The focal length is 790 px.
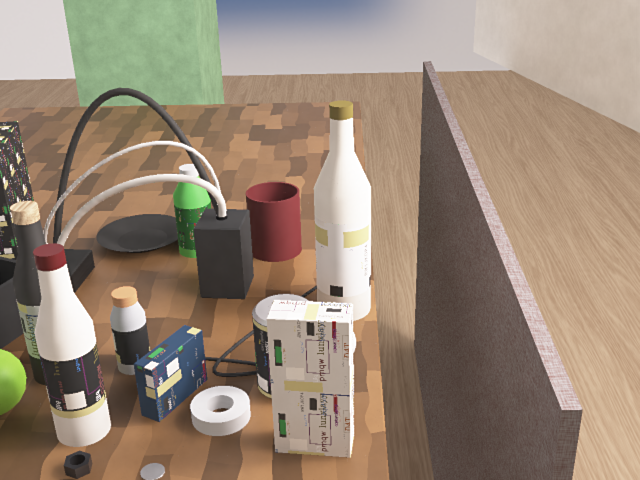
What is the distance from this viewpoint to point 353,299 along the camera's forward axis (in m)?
1.08

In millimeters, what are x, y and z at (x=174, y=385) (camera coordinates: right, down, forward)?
(-170, 170, 921)

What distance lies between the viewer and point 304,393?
81.8cm

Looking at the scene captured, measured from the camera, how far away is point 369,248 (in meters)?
1.07

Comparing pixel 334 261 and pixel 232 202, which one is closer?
pixel 334 261

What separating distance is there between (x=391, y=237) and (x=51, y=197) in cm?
176.2

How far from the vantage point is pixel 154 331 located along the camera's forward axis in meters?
1.09

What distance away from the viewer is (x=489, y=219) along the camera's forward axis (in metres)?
1.15

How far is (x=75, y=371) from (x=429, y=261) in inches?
48.31

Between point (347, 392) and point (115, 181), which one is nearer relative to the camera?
point (347, 392)

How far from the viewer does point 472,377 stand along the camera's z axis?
129.4cm

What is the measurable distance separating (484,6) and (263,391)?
5.21 meters

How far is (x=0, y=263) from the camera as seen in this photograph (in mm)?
1118

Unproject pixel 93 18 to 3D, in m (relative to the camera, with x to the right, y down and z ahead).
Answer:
(-0.703, -0.688, 2.440)

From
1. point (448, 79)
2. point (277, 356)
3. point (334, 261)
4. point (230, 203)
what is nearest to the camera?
point (277, 356)

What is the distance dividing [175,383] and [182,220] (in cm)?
39.3

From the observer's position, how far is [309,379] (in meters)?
0.81

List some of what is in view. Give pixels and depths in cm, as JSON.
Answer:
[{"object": "bottle", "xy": [188, 210], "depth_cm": 124.5}]
